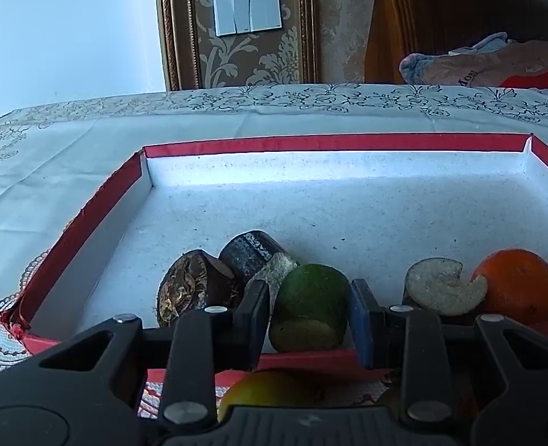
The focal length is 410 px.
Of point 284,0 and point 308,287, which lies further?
point 284,0

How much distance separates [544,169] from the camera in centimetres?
26.7

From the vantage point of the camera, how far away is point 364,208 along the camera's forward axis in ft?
0.902

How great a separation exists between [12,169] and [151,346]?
1.332ft

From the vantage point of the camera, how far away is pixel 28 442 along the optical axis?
5.1cm

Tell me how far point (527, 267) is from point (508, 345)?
105 millimetres

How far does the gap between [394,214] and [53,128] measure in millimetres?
467

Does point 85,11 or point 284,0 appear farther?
point 284,0

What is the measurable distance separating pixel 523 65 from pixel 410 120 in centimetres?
102.7

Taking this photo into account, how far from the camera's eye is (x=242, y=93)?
57.3 centimetres

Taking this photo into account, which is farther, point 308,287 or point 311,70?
point 311,70

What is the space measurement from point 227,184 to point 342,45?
0.971 metres

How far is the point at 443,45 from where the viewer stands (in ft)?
3.850

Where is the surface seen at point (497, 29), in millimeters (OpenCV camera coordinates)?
(904, -777, 1382)

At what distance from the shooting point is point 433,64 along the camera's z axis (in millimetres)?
1015

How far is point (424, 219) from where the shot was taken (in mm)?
259

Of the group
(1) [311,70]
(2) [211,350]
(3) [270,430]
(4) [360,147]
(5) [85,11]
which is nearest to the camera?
(3) [270,430]

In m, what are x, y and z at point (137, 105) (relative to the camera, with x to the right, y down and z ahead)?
(-0.201, -0.166, 0.566)

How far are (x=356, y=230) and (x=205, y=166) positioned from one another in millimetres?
127

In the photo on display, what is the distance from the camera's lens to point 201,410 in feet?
0.208

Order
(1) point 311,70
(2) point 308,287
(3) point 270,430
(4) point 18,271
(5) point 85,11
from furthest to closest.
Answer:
(1) point 311,70 → (5) point 85,11 → (4) point 18,271 → (2) point 308,287 → (3) point 270,430

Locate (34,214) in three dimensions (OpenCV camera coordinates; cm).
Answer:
(-20.0, -0.3, 30.5)

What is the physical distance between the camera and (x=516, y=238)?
23.1cm
